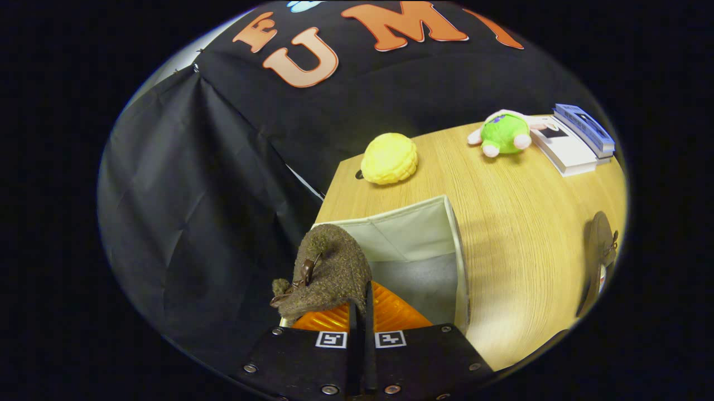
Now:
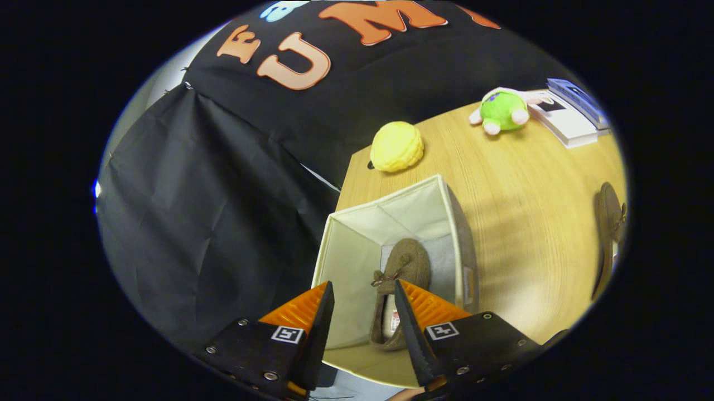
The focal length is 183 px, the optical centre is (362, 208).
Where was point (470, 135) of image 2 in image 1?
[466, 155]
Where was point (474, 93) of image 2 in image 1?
[477, 113]
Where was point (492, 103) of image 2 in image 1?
[495, 125]
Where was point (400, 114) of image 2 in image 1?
[397, 126]
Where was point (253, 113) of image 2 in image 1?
[249, 105]
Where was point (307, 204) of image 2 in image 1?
[287, 206]
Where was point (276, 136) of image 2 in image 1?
[267, 132]
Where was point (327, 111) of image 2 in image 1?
[323, 113]
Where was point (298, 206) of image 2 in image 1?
[277, 208]
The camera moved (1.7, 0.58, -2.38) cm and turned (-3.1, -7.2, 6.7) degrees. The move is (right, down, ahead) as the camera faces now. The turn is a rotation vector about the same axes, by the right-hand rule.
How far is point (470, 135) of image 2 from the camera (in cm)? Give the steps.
Match in image 1: (466, 155)
Lens distortion: too large to triangulate
Depth ≈ 38.5 cm
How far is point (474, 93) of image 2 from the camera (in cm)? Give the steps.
Match in image 1: (477, 113)
Lens distortion: too large to triangulate
Depth ≈ 43.0 cm
